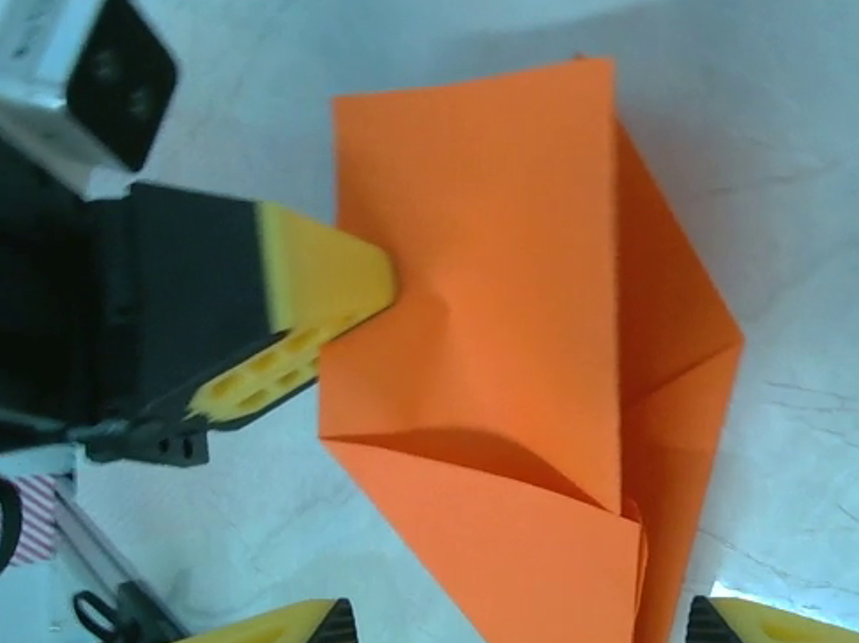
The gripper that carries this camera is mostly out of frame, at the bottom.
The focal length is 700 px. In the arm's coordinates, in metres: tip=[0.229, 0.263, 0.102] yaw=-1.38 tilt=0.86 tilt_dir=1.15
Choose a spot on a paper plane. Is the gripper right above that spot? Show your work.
Paper plane: at (501, 281)
Going straight down, the gripper lands at: (806, 515)
Offset right in the image ≈ -0.062 m
Offset up in the image ≈ 0.058 m
Image right, in the arm's axes = (cos(yaw), sin(yaw)) = (cos(-1.38), sin(-1.38)) = (0.190, -0.982)
Image up, in the arm's axes = (-sin(yaw), cos(yaw)) = (0.982, 0.190)
Move = offset right × image right + offset up × image up = -0.062 × (0.190, -0.982) + 0.058 × (0.982, 0.190) = (0.045, 0.072) m
Goal = tip + move = (0.229, 0.263) + (0.045, 0.072) = (0.274, 0.335) m
Length of the move = √(0.045² + 0.072²) = 0.085 m
Lined up (within 0.02 m)? 0.085 ≥ 0.02, so no
